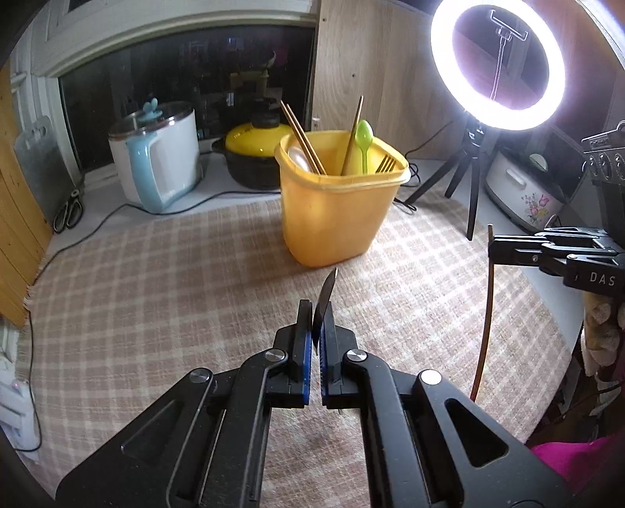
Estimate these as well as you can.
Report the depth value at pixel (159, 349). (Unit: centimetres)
21.2
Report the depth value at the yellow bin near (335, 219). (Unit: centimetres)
25.2
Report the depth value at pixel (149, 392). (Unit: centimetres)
17.5
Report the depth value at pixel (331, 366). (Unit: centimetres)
7.7
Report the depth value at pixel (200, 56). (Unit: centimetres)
36.1
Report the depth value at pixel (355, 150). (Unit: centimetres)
30.7
